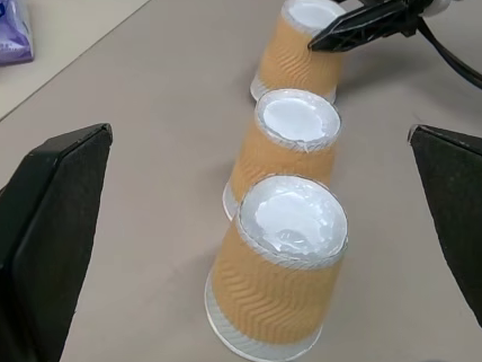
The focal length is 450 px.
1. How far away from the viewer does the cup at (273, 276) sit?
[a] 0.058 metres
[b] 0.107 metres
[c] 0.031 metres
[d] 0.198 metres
d
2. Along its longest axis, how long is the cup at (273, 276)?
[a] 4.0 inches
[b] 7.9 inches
a
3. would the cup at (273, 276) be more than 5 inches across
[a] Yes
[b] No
b
